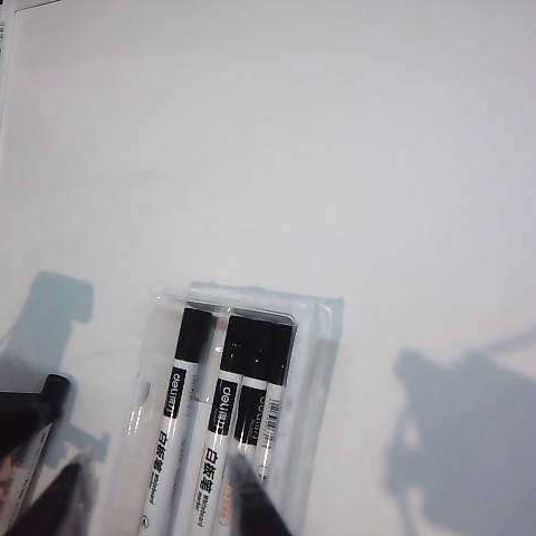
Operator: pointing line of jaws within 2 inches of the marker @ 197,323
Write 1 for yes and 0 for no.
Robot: 0
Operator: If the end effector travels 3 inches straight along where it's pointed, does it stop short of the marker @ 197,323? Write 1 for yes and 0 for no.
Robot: 1
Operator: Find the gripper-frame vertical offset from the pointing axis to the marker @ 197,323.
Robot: 4.1 inches down
